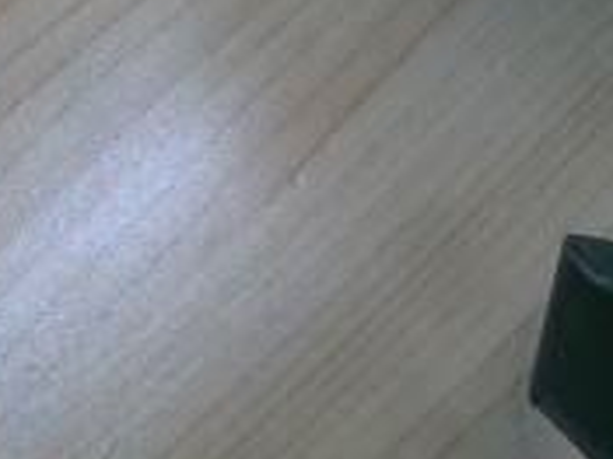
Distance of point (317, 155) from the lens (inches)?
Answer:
About 4.9 inches from the camera.
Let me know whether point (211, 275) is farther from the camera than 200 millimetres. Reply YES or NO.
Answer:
NO
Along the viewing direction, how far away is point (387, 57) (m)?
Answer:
I'd estimate 0.133 metres.
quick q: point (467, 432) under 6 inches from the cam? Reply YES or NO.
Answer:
YES
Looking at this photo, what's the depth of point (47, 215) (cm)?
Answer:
Roughly 11.0 centimetres from the viewpoint.
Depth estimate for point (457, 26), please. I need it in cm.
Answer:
The camera is 13.9 centimetres from point (457, 26).
